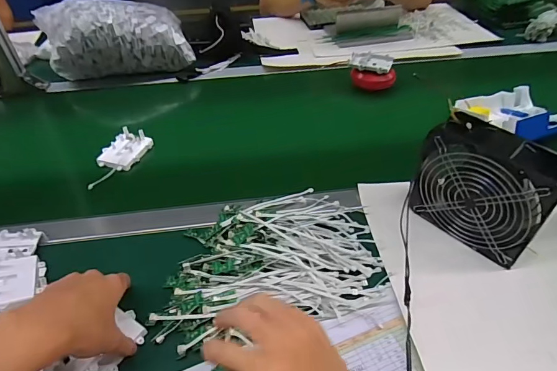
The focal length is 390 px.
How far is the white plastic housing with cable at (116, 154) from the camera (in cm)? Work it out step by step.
Endpoints: (143, 131), (88, 190)
True span ≈ 13.9 cm
Apparent span = √((143 - 88)² + (190 - 131)²) = 81 px
Distance from the camera = focal length · true span / apparent span = 390 · 13.9 / 81 = 66.9 cm
